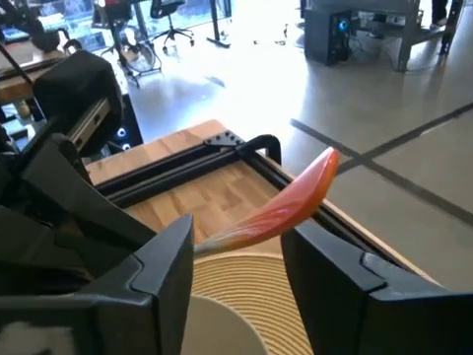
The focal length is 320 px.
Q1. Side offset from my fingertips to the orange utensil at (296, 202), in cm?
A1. right 1.5

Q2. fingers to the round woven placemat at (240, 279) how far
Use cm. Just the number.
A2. 29.9

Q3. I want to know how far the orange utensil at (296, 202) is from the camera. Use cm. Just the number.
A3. 10.3

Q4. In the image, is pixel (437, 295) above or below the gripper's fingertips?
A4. below

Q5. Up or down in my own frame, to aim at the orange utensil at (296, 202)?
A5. up

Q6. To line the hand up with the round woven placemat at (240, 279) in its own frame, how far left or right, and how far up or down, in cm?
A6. right 1.9; down 19.8

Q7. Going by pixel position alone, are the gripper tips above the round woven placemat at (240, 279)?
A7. yes

